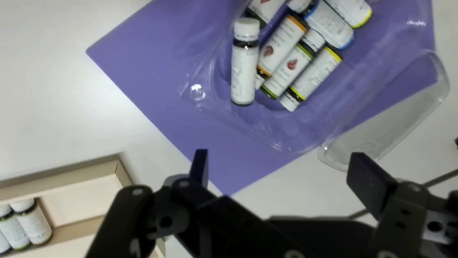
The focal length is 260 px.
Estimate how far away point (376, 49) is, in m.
0.301
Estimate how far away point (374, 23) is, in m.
0.285
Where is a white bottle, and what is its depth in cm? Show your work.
Pixel: (244, 68)
Endpoints: (240, 104), (248, 17)
Size in pixels = sqrt((248 - 240)**2 + (104 - 17)**2) = 87 px
Real size ~ 8.1 cm
Distance from the camera = focal length * real size / size in pixels = 260 * 8.1 / 87 = 24.2 cm
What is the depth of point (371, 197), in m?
0.134
